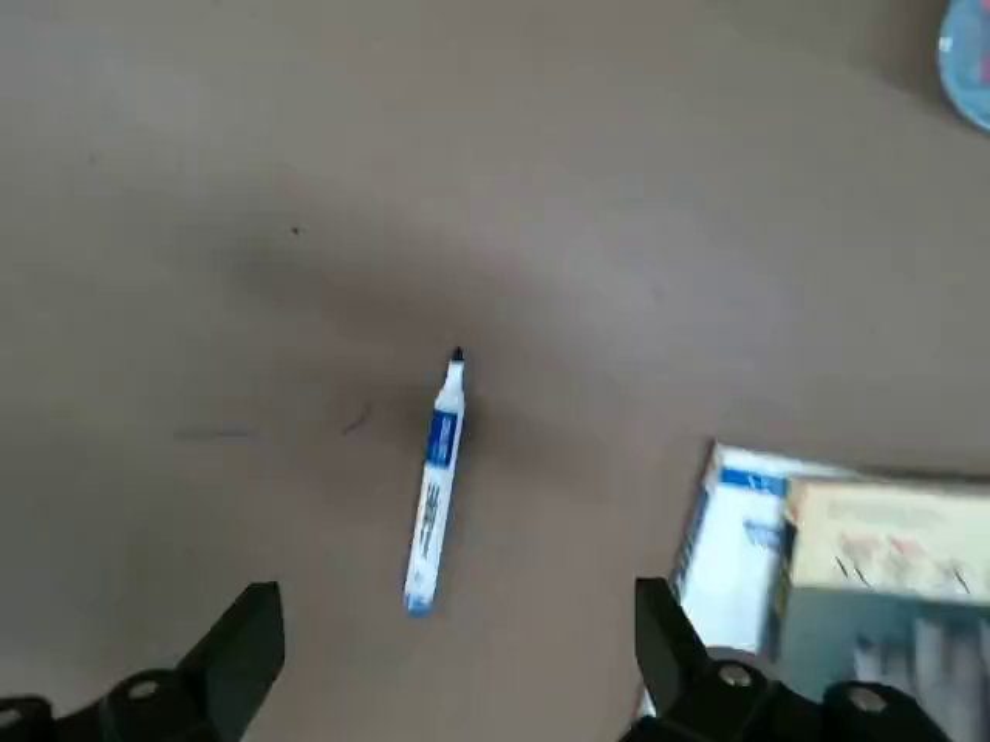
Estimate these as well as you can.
Where does the marker @ (436, 492) sit, left or right, with respect to the gripper?
Answer: left
What's the forward offset of the marker @ (436, 492) from the fingertips along the tool axis, in inches?
Answer: approx. 5.4 inches
